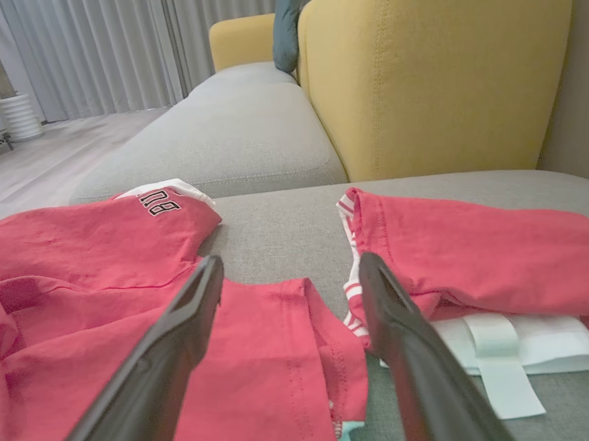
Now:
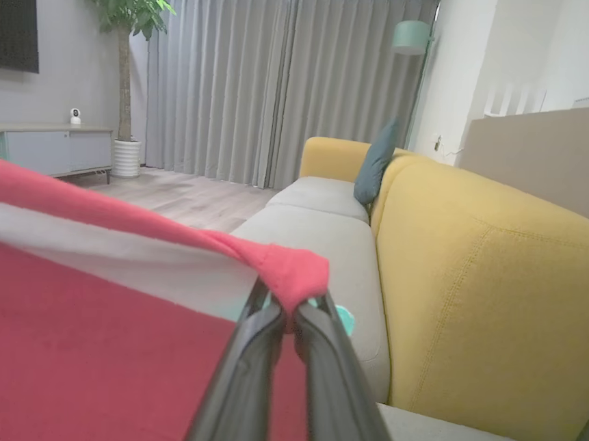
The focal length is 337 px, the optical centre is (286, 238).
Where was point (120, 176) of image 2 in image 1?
[23, 140]
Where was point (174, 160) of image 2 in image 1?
[76, 105]
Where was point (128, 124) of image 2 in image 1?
[4, 76]
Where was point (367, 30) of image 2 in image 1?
out of view
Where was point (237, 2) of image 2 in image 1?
out of view
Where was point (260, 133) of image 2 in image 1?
[159, 42]
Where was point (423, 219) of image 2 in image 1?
[337, 7]
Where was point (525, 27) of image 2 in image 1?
out of view
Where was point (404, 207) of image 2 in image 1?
[320, 25]
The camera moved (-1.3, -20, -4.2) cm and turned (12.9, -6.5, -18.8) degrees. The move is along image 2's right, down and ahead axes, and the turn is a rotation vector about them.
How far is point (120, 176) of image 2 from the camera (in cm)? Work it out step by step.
Match in image 1: (23, 140)
Lens distortion: too large to triangulate
Depth ≈ 335.2 cm
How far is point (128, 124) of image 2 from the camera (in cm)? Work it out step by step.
Match in image 1: (4, 76)
Lens distortion: too large to triangulate
Depth ≈ 333.9 cm
